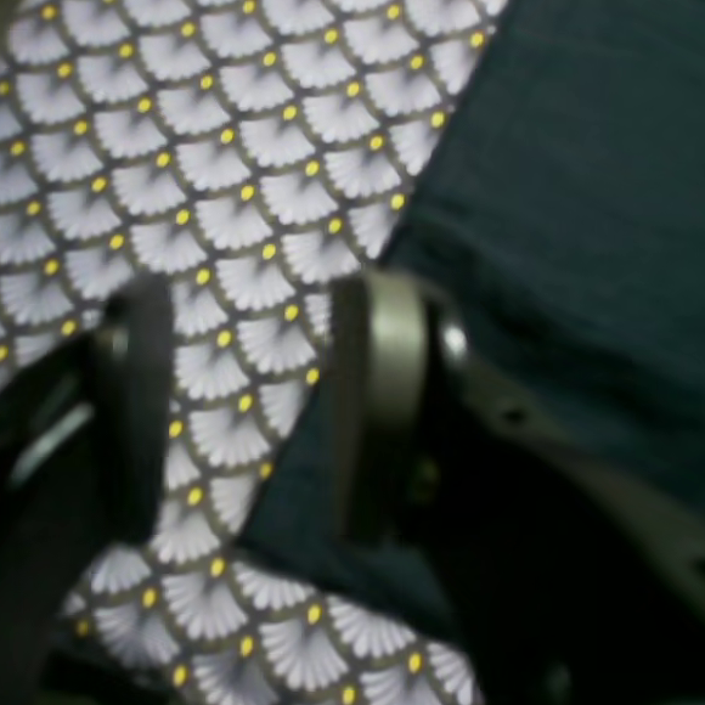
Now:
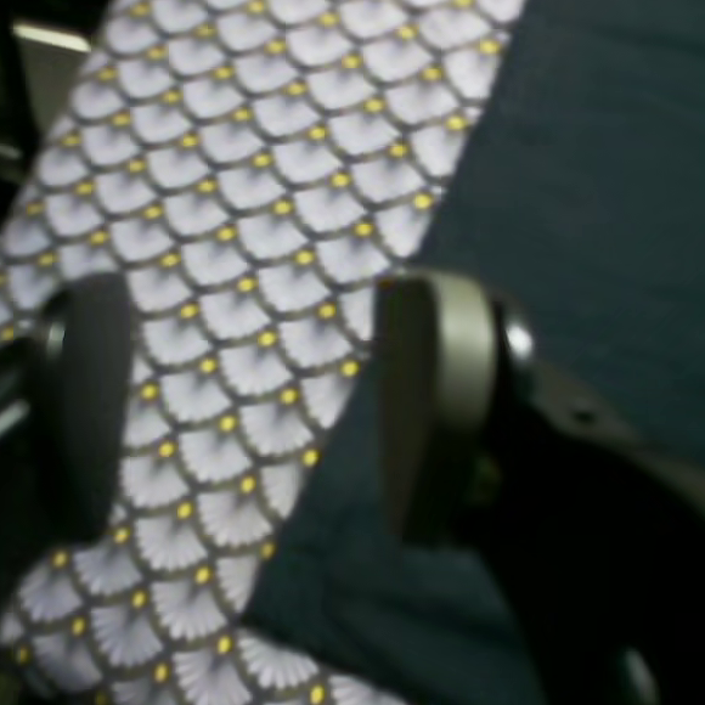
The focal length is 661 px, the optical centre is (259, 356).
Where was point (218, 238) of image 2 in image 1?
[218, 140]
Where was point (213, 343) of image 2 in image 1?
[209, 253]
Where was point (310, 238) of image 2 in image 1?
[318, 148]
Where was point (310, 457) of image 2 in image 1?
[312, 376]
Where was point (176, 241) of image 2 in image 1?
[171, 139]
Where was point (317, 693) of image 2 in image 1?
[314, 612]
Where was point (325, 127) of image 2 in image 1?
[339, 30]
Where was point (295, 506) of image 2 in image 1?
[295, 426]
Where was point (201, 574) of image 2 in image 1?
[192, 495]
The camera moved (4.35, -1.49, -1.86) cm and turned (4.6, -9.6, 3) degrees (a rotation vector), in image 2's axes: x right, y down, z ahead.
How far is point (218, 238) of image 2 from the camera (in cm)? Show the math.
Same point in image 1: (218, 140)
Lens distortion: small
Without the rotation = (218, 140) rotated by (-4.6, 9.6, -3) degrees = (319, 197)
Parallax in x = 319 − 218 = 101 px
Pixels from centre = 319 − 259 = 60 px
Depth = (focal length × move right − pixels from centre × move ahead) / parallax = (661 × 4.35 − 60 × (-1.86)) / 101 = (2875.35 − (-111.6)) / 101 = 2986.95 / 101 = 29.6 cm
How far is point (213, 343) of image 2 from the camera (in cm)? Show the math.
Same point in image 1: (209, 253)
Lens distortion: small
Without the rotation = (209, 253) rotated by (-4.6, 9.6, -3) degrees = (316, 307)
Parallax in x = 316 − 213 = 103 px
Pixels from centre = 316 − 259 = 57 px
Depth = (focal length × move right − pixels from centre × move ahead) / parallax = (661 × 4.35 − 57 × (-1.86)) / 103 = (2875.35 − (-106.02)) / 103 = 2981.37 / 103 = 28.9 cm
